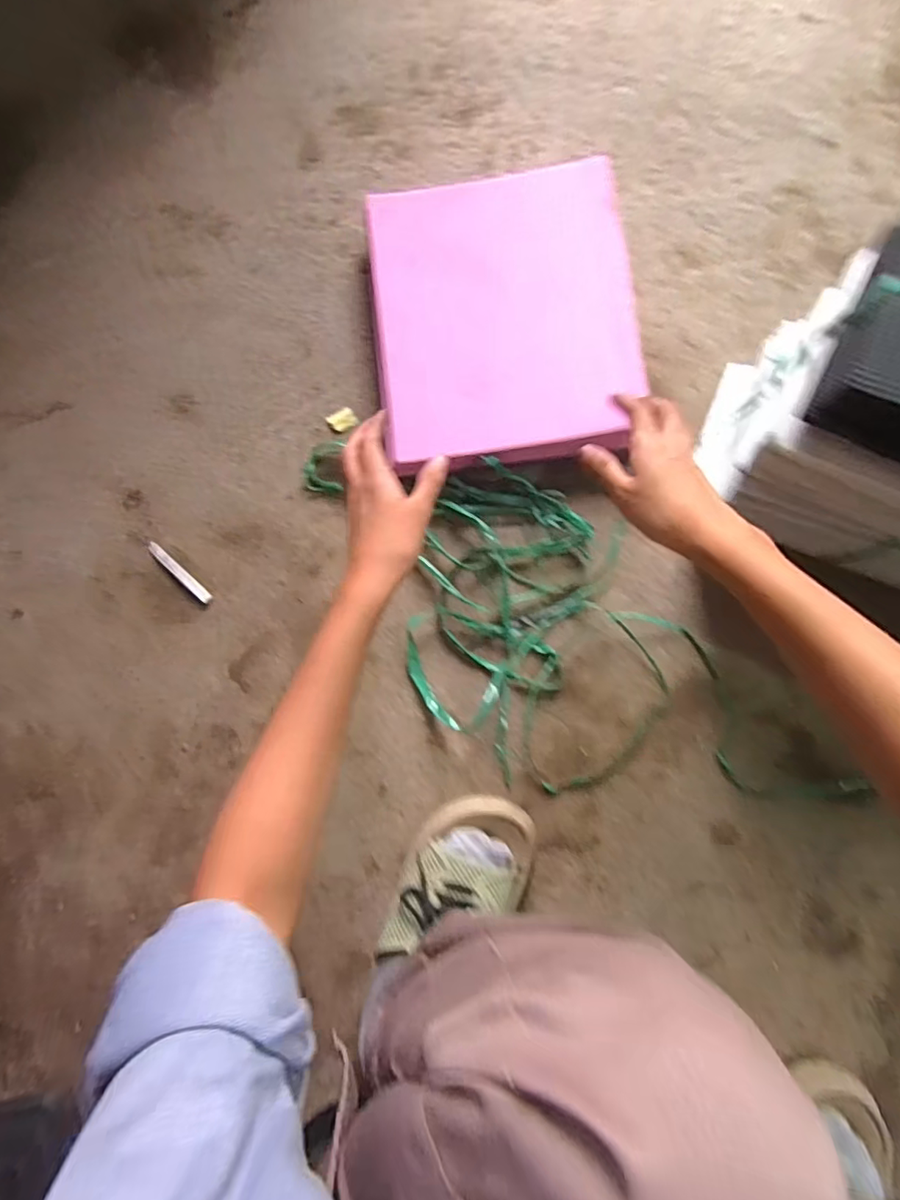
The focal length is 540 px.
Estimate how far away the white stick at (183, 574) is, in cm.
56.0
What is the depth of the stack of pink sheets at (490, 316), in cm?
52.8
